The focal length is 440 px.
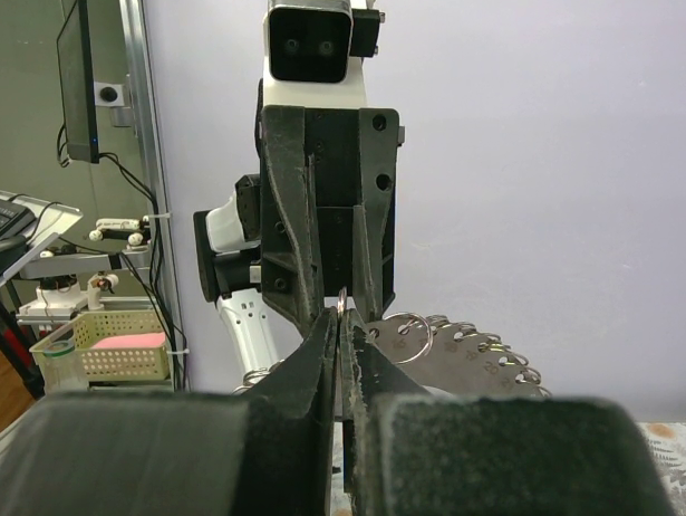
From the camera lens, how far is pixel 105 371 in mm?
920

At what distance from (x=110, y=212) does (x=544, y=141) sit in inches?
93.24

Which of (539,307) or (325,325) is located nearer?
(325,325)

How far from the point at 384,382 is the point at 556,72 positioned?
2.494 feet

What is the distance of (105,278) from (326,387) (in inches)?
55.38

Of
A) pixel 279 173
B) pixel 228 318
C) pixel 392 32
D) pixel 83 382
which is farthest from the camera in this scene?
pixel 83 382

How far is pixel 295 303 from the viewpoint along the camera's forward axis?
0.702 ft

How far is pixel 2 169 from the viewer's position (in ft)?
8.517

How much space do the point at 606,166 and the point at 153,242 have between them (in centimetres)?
78.5

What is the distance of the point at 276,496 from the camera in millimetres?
40

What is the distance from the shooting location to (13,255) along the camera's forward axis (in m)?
0.551

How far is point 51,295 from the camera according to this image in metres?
1.271

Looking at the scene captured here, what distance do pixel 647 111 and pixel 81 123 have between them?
0.866m

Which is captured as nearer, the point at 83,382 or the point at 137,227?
the point at 83,382

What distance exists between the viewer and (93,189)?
2.424 m

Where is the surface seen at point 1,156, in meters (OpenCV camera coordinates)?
(-2.033, -0.601, 2.578)

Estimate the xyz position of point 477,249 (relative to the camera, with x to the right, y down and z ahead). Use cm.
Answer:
(23.8, -1.5, 77.1)

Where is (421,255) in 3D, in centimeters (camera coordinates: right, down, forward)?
(13.9, -0.5, 77.8)

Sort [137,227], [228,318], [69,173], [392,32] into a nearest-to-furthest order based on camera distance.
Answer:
[228,318] < [392,32] < [137,227] < [69,173]

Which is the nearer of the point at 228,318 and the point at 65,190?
the point at 228,318

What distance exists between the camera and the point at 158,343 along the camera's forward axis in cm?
92.7

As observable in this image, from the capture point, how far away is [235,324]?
55.7cm

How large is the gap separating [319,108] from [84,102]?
503 mm
